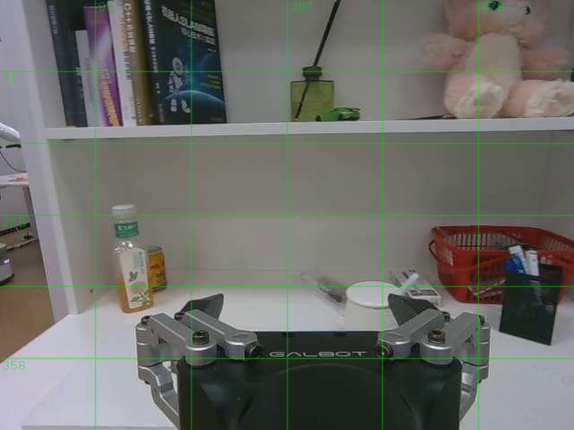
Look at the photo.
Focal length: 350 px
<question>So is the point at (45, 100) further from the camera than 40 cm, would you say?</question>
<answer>yes</answer>
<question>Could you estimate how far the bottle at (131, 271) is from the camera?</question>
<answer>65.5 cm</answer>
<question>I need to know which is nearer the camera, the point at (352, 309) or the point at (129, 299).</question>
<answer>the point at (352, 309)</answer>
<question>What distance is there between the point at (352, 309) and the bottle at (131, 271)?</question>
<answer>41.2 cm</answer>
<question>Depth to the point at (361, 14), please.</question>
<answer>72.4 cm</answer>
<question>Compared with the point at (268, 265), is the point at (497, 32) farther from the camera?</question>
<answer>no</answer>
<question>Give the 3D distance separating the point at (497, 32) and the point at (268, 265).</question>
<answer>66.4 cm</answer>
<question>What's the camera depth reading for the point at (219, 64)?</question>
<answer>75.2 cm</answer>
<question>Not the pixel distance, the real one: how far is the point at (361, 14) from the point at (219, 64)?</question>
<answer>31.4 cm</answer>
